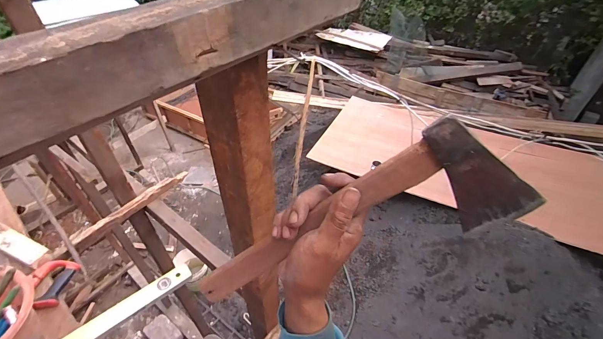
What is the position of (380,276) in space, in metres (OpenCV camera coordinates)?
(0.609, 0.829, 2.332)

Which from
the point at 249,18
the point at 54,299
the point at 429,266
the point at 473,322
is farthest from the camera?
the point at 429,266

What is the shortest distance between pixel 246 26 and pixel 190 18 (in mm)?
49

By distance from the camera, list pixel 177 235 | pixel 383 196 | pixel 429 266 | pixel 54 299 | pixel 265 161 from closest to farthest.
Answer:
pixel 383 196, pixel 265 161, pixel 54 299, pixel 177 235, pixel 429 266

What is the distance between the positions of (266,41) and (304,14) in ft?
0.169

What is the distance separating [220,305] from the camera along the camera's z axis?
8.659 feet

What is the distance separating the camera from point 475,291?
192.0 centimetres

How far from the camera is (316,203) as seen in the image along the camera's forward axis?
29.4 centimetres

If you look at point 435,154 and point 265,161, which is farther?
point 265,161

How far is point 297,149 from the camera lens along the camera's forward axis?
98.27 inches

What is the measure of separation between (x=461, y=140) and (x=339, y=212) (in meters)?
0.113

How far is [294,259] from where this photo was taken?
280mm

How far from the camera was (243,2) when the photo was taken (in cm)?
22.2

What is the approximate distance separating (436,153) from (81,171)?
1419mm

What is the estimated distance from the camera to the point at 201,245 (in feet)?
3.221

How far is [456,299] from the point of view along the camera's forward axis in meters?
1.959

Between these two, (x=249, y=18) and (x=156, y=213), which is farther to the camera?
(x=156, y=213)

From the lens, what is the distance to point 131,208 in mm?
1060

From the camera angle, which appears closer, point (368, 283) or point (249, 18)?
point (249, 18)

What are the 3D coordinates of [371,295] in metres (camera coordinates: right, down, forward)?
(0.523, 0.946, 2.265)

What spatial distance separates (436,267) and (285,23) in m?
2.295

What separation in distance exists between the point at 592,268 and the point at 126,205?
2.227 metres

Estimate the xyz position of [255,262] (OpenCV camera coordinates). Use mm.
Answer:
(-51, 102, 328)
